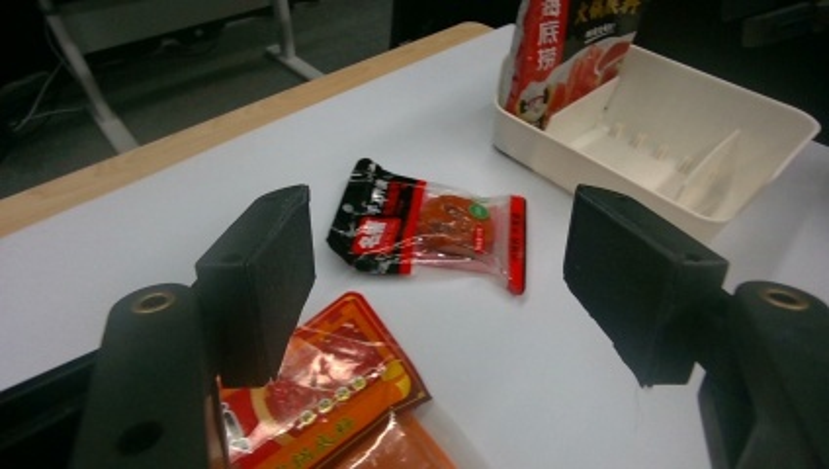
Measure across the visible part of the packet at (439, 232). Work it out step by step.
Real size ≈ 15.2 cm
Edges: (338, 208), (524, 254)
Apparent size = √((524 - 338)² + (254 - 208)²) = 192 px
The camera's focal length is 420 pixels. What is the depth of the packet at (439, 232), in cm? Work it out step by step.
Depth = focal length × real size / apparent size = 420 × 15.2 / 192 = 33.2 cm
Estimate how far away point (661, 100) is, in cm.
41.5
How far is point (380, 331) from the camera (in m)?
0.28
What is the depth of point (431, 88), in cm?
51.8
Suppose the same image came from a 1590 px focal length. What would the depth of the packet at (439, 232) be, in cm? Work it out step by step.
Depth = focal length × real size / apparent size = 1590 × 15.2 / 192 = 125.9 cm
